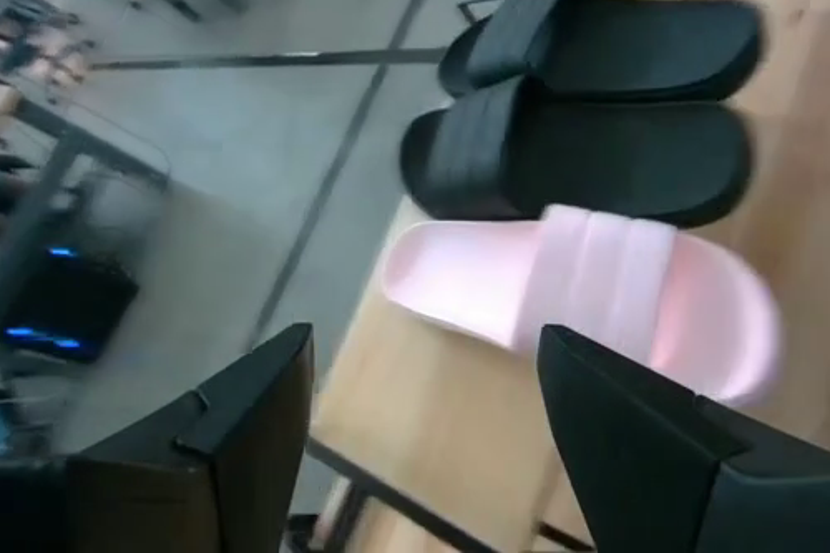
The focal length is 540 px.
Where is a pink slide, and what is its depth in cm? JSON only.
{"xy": [603, 294], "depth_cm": 29.5}
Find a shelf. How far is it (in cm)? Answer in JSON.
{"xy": [402, 412], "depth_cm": 41.4}
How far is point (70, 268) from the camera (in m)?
2.503
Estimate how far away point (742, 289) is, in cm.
26.3
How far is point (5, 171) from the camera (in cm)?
259.9
